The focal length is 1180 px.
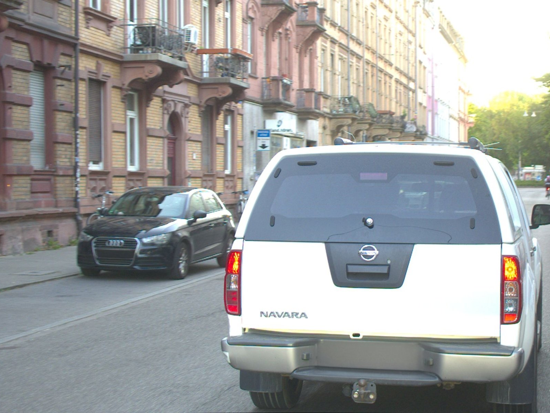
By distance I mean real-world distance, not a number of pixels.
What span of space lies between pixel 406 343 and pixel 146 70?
23088 mm

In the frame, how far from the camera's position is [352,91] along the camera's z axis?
59.7 metres

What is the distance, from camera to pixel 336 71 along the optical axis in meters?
55.5

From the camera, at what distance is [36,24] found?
2330 centimetres

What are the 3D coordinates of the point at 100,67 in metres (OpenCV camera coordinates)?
(-3.98, -3.15, 26.91)

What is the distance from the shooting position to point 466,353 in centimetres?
645

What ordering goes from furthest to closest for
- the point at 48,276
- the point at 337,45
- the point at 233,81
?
1. the point at 337,45
2. the point at 233,81
3. the point at 48,276

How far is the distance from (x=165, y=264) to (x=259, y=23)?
82.5 ft

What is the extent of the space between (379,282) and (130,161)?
22.8 meters

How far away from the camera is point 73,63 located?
2548cm

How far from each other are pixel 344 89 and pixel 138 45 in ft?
97.0

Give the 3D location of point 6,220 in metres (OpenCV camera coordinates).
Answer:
(-5.04, 0.25, 22.14)

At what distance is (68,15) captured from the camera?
995 inches

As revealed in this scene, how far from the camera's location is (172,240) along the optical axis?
1799 centimetres

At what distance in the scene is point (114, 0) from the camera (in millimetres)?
28043

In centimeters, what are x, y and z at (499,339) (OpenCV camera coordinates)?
(121, 71, 635)

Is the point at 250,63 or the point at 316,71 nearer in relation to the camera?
the point at 250,63

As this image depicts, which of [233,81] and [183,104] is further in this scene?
[233,81]

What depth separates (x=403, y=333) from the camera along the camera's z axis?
648 centimetres

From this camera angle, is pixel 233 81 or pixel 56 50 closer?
pixel 56 50

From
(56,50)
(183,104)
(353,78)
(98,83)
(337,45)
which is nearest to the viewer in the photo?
(56,50)

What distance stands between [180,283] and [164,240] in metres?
0.86

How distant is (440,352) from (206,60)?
2904 cm
